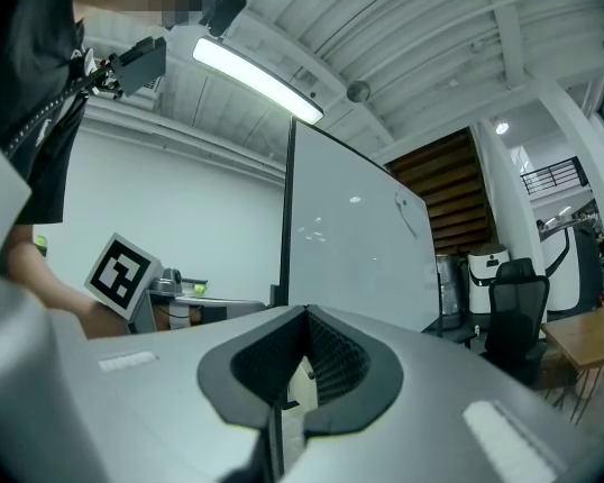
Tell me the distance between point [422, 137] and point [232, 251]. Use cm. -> 258.9
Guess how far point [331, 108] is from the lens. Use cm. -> 149.0
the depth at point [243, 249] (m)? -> 2.084
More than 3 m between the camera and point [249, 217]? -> No.
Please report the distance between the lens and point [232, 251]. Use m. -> 2.002
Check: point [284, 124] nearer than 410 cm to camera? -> Yes.
